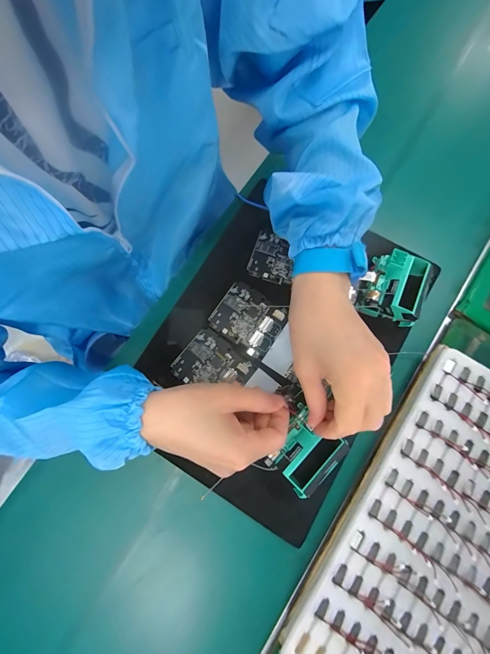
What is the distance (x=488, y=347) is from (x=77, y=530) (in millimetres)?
627

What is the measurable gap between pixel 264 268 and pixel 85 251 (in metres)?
0.190

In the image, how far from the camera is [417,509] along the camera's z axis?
26.2 cm

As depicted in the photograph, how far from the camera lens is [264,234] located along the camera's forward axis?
0.360 metres

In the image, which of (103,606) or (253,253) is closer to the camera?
(253,253)

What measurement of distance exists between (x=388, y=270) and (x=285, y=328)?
12.9cm

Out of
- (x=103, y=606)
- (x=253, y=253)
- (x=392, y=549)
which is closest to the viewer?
(x=392, y=549)

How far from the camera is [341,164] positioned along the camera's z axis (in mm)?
254

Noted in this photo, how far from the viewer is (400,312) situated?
1.004ft

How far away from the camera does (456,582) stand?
0.247 metres

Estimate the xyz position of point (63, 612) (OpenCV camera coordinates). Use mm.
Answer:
(-243, 380, 389)

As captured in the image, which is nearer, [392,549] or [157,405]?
[157,405]

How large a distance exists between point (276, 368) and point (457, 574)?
23.4cm

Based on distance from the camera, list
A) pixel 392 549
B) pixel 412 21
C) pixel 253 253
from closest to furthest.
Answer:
pixel 392 549 → pixel 253 253 → pixel 412 21

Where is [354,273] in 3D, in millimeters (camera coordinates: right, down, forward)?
(90, -45, 240)

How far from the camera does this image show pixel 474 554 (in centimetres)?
25.2

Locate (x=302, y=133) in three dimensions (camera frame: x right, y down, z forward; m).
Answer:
(0.050, -0.166, 0.250)

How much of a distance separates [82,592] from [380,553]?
0.426 m

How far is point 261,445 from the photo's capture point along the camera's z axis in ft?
0.767

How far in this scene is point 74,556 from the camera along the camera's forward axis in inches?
17.23

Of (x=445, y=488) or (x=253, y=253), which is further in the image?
(x=253, y=253)

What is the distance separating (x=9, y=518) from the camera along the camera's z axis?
0.414 m

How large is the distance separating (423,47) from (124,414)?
3.626 feet
